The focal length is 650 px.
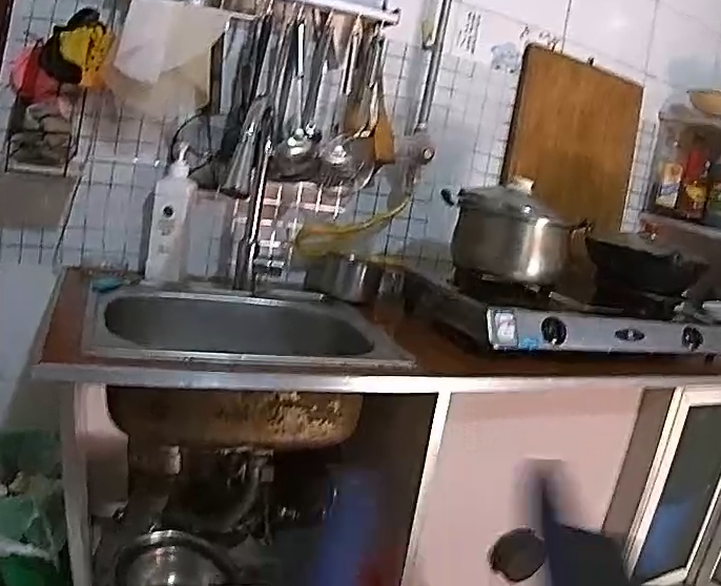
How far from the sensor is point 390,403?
44.03 inches

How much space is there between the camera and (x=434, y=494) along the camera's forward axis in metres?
1.139

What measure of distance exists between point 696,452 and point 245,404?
3.422 feet

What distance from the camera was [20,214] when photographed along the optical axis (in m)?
1.233

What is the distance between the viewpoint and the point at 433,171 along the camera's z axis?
1539mm

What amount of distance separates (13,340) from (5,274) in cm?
14.6

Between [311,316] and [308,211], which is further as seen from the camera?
[308,211]

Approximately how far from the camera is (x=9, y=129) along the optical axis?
3.785 ft

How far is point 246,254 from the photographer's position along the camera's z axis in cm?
137.3

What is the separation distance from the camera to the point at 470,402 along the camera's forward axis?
1.105 metres

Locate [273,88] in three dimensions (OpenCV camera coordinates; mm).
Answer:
(-185, -420, 1292)

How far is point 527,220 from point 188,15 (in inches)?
30.15

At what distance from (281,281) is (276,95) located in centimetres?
40.4

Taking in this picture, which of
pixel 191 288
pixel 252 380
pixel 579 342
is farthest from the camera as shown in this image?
pixel 191 288

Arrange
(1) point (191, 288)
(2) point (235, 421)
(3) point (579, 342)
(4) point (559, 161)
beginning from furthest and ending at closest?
(4) point (559, 161)
(1) point (191, 288)
(3) point (579, 342)
(2) point (235, 421)

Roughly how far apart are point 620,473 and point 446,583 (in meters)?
0.469

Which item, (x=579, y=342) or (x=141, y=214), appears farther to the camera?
(x=141, y=214)

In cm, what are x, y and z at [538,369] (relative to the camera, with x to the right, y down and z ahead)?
(31.3, 13.4, 111.1)

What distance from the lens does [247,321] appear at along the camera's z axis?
44.99 inches

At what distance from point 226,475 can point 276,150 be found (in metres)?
0.684

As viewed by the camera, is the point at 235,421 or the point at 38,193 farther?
the point at 38,193

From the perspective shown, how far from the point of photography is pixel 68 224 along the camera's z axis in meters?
1.277

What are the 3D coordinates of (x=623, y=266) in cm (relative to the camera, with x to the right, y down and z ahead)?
(59.8, -6.6, 139.9)
